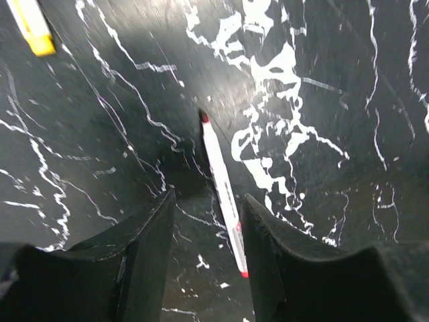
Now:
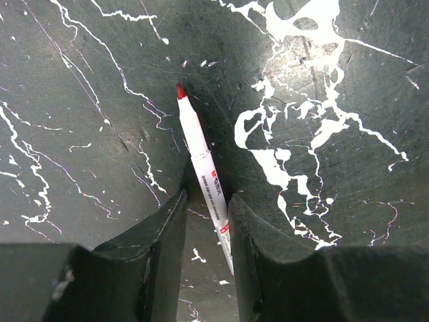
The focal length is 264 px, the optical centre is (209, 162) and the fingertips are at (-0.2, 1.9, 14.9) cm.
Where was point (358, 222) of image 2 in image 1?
[324, 210]
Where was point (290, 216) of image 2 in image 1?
[275, 212]
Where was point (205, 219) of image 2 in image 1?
[209, 225]
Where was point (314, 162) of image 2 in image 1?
[288, 166]
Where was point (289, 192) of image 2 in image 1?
[273, 193]
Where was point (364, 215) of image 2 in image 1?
[327, 204]
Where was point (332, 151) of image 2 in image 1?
[300, 156]
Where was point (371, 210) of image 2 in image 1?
[331, 199]
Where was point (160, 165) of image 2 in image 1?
[173, 181]
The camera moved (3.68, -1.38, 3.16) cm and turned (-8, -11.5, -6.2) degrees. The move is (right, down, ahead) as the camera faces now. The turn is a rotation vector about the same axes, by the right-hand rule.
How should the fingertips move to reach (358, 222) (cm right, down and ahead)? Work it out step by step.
In image 1: (324, 210)
Lens distortion: small
Without the rotation = (324, 210) rotated by (8, 11.5, 6.2) degrees = (386, 192)
Parallax in y = 192 - 222 = -30 px
Pixels from centre = 192 - 162 = 30 px
Depth = (focal length * move down - pixels from centre * move ahead) / parallax = (264 * (-1.38) - 30 * 3.16) / (-30) = (-364.32 - 94.8) / (-30) = -459.12 / (-30) = 15.3 cm
Right of the camera = (x - centre x) * depth / focal length = (358 - 209) * 15.3 / 264 = 8.6 cm
Down from the camera = (y - centre y) * depth / focal length = (222 - 162) * 15.3 / 264 = 3.5 cm
Offset = (right, down, depth) - fingertips = (8.6, 3.5, 15.3) - (-0.2, 1.9, 14.9) = (8.8, 1.6, 0.4) cm
Between the fingers? no
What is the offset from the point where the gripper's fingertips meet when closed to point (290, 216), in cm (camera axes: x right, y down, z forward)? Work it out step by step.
In image 1: (275, 212)
Lens distortion: small
Without the rotation = (275, 212) rotated by (8, 11.5, 6.2) degrees = (329, 187)
Parallax in x = 329 - 290 = 39 px
Pixels from centre = 329 - 209 = 120 px
Depth = (focal length * move right - pixels from centre * move ahead) / parallax = (264 * 3.68 - 120 * 3.16) / 39 = (971.52 - 379.2) / 39 = 592.32 / 39 = 15.2 cm
Right of the camera = (x - centre x) * depth / focal length = (290 - 209) * 15.2 / 264 = 4.7 cm
Down from the camera = (y - centre y) * depth / focal length = (216 - 162) * 15.2 / 264 = 3.1 cm
Offset = (right, down, depth) - fingertips = (4.7, 3.1, 15.2) - (-0.2, 1.9, 14.9) = (4.9, 1.2, 0.3) cm
Between the fingers? maybe
